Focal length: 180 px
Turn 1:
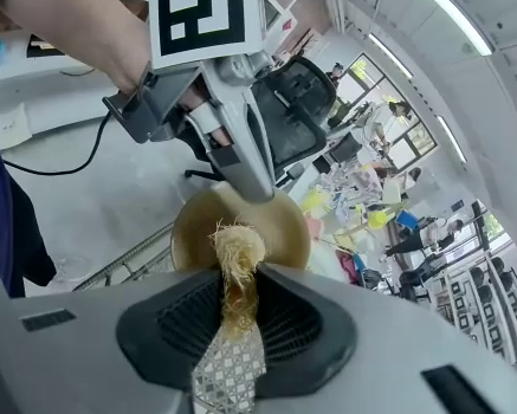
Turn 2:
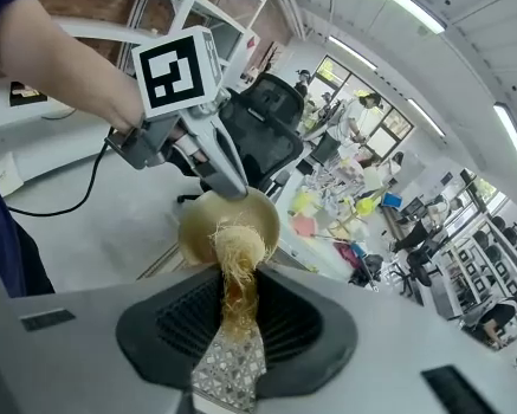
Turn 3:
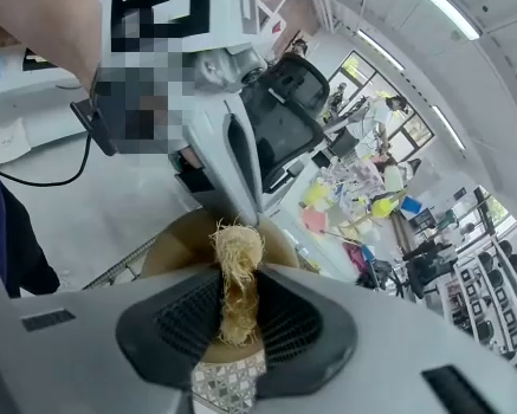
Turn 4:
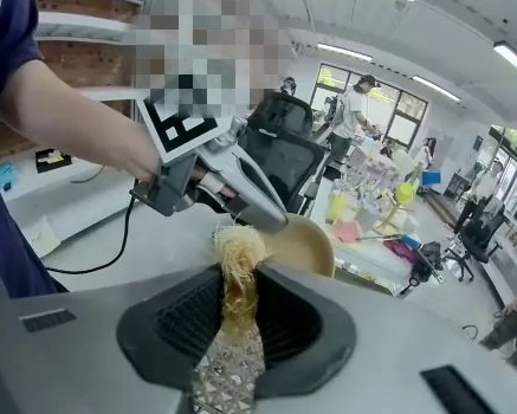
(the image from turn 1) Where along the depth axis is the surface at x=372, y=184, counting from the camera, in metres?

2.20 m

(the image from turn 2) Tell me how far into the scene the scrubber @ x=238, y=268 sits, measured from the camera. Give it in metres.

0.10 m

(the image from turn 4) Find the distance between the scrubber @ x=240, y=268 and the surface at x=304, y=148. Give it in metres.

0.75 m

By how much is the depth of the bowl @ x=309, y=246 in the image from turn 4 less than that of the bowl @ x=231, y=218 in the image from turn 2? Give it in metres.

0.04 m

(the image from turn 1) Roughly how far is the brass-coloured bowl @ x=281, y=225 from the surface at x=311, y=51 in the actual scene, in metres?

4.43 m

